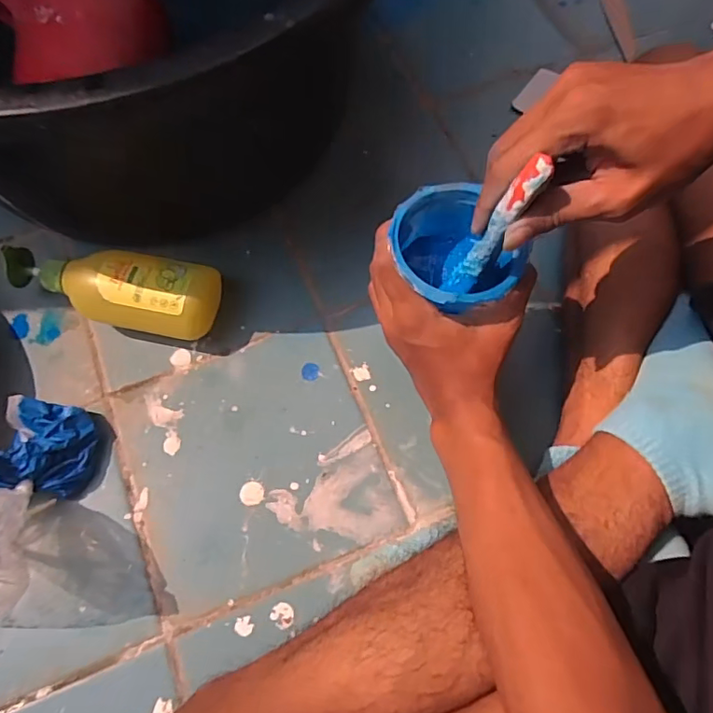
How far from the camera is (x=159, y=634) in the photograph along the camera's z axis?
15.74 inches

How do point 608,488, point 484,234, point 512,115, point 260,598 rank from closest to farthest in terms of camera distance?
point 484,234, point 608,488, point 260,598, point 512,115

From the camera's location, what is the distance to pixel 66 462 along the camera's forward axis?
0.422m

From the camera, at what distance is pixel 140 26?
0.483 metres

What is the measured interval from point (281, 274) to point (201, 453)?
0.182 meters

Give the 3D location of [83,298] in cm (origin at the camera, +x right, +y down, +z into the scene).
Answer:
(-23.4, -5.0, 45.6)

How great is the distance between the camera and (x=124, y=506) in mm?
434

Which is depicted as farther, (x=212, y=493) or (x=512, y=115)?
(x=512, y=115)

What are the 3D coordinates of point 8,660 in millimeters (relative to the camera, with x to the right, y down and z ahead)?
(-254, 221, 390)

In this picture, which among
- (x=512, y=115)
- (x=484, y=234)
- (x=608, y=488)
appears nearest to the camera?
(x=484, y=234)

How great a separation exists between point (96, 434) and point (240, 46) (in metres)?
0.317

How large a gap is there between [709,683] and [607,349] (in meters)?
0.227

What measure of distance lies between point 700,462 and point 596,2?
0.599 metres

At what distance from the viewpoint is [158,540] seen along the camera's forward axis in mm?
425

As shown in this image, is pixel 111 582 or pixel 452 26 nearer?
pixel 111 582

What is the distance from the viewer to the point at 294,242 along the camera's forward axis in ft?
1.741

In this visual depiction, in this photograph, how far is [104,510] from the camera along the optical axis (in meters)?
0.432

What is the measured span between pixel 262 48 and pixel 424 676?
0.362 m

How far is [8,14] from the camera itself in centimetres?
50.7

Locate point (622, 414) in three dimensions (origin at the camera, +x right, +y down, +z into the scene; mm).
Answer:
(184, 40, 368)

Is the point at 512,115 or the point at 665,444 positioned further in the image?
the point at 512,115

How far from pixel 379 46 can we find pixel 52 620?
63.8 centimetres

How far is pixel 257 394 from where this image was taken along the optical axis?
469 millimetres
